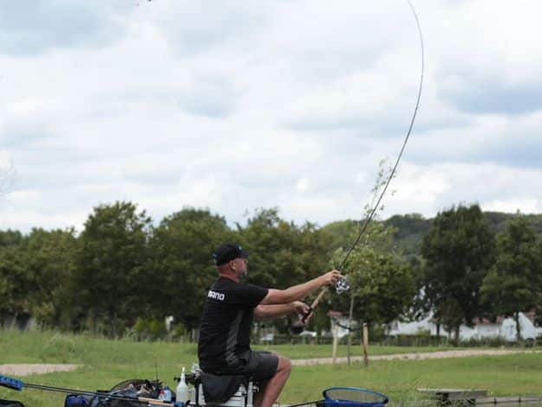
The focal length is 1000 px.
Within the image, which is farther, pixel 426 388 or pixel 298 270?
pixel 298 270

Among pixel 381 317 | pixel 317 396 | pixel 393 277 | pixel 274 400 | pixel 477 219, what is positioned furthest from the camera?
pixel 477 219

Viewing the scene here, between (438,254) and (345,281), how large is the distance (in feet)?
225

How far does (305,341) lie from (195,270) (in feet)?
41.8

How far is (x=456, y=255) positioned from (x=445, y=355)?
4022 centimetres

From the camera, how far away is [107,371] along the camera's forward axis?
75.4 feet

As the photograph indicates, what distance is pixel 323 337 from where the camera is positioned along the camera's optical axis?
78.1m

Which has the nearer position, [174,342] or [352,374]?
[352,374]

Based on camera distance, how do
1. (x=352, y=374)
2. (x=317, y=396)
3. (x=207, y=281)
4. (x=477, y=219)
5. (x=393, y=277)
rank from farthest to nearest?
(x=477, y=219), (x=207, y=281), (x=393, y=277), (x=352, y=374), (x=317, y=396)

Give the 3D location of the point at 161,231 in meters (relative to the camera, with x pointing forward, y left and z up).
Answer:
(67.31, 7.36, -1.86)

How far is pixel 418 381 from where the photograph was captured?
77.4 ft

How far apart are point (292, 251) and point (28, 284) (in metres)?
19.3

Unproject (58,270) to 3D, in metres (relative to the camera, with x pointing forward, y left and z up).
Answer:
(71.72, 15.33, -4.86)

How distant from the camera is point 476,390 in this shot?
2116 cm

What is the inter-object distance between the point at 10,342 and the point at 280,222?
44.5 m

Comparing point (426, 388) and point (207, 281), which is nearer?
point (426, 388)

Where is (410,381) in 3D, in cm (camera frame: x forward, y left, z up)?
(2263, -310, -396)

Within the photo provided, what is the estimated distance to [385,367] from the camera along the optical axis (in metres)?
28.1

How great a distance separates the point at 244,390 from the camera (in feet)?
27.1

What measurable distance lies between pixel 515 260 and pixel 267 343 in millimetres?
17897

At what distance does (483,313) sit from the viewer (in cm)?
7682

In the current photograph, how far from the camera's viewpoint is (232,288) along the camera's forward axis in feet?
26.8

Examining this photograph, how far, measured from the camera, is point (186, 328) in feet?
221
